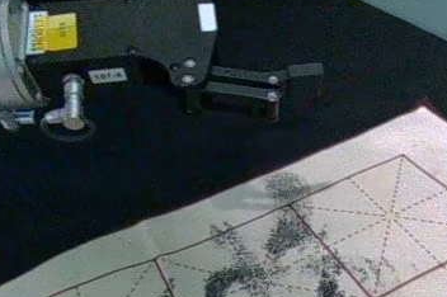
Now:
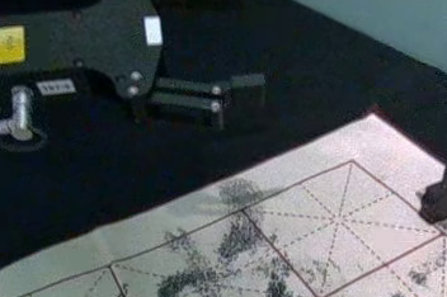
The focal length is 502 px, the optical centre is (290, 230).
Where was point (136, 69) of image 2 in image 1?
[190, 57]
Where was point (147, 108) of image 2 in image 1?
[201, 98]
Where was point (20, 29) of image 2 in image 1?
[73, 16]
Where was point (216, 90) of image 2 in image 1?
[273, 80]
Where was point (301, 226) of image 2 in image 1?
[352, 222]
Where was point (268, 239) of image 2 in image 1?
[317, 235]
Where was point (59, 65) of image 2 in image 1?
[111, 53]
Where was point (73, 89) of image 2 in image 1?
[124, 78]
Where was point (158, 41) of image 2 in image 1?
[212, 27]
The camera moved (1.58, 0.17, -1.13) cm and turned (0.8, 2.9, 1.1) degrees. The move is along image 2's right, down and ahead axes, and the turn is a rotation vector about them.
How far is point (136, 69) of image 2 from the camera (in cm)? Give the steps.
Same point in image 1: (190, 57)
Lens distortion: small
Corrected for the turn = (190, 57) rotated by (-0.8, -2.9, -1.1) degrees = (161, 65)
Disparity in x = 161 - 136 = 25 px
Pixels from centre = 161 - 290 = -129 px
Depth = (focal length · move right - pixels from centre · move ahead) / disparity = (502 · 1.58 - (-129) · (-1.13)) / 25 = (793.16 - 145.77) / 25 = 647.39 / 25 = 25.9 cm
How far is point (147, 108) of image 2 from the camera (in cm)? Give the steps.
Same point in image 1: (201, 98)
Lens distortion: small
Corrected for the turn = (201, 98) rotated by (-0.8, -2.9, -1.1) degrees = (172, 106)
Disparity in x = 172 - 147 = 25 px
Pixels from centre = 172 - 290 = -118 px
Depth = (focal length · move right - pixels from centre · move ahead) / disparity = (502 · 1.58 - (-118) · (-1.13)) / 25 = (793.16 - 133.34) / 25 = 659.82 / 25 = 26.4 cm
